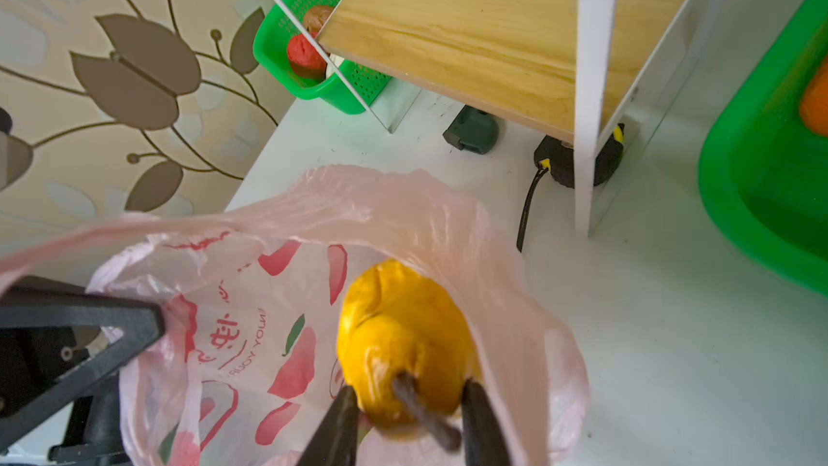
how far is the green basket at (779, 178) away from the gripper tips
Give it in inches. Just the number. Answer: 13.7
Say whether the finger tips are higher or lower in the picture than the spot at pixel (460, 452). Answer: higher
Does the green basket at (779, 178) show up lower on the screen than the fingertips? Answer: no
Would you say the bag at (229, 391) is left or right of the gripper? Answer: left
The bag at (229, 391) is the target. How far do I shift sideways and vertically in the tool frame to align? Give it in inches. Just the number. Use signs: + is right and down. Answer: (-4.2, 3.4)
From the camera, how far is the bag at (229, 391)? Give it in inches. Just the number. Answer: 7.6
